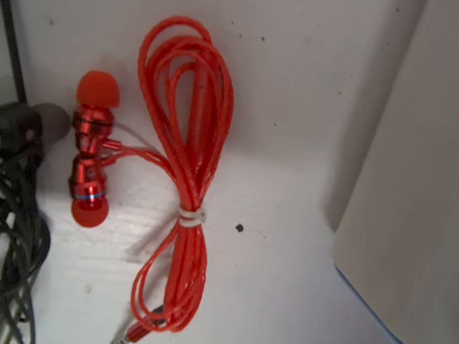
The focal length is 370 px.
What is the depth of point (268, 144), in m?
0.14
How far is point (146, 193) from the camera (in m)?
0.13
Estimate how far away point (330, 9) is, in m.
0.13
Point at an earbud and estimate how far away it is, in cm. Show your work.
Location: (97, 90)
Edge pixels: (84, 226), (100, 71)
Span in pixels = √((100 - 84)² + (226 - 71)²) = 156 px
True span ≈ 4.7 cm
Distance = focal length × true span / span in pixels = 370 × 4.7 / 156 = 11.1 cm
